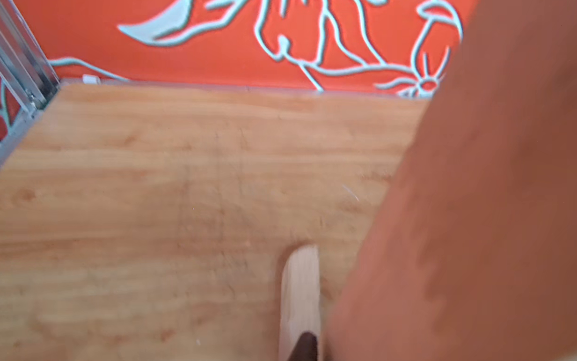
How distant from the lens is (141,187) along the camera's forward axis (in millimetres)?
329

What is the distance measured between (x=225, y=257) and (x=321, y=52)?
0.278 meters

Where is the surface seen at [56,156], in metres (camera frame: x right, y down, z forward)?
(-0.223, -0.024, 0.361)

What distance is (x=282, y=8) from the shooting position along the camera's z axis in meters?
0.382

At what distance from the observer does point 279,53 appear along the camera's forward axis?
0.421 metres

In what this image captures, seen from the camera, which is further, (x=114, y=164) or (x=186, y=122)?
(x=186, y=122)

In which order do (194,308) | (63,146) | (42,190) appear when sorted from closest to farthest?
(194,308), (42,190), (63,146)

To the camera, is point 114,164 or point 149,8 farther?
point 149,8

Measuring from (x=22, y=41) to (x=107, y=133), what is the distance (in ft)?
0.486

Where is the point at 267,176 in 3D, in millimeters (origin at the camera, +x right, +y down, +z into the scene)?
(-18, -4, 339)

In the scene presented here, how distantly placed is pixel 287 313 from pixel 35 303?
17.5 centimetres

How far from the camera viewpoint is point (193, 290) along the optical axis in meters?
0.264

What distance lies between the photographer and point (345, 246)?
0.941ft

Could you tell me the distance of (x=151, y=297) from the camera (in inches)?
10.30

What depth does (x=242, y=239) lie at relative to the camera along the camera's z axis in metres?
0.292

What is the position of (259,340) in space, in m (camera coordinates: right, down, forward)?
(-0.018, 0.106, 0.237)

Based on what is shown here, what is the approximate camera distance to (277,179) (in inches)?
13.27

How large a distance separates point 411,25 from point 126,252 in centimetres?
39.7

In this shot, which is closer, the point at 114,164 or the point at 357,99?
the point at 114,164

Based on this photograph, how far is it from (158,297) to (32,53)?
1.118 feet

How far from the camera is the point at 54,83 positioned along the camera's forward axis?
0.452m

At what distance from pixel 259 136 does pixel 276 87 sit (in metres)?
0.106

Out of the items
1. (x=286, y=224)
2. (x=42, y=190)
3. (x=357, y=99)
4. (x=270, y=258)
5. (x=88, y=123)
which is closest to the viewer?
(x=270, y=258)
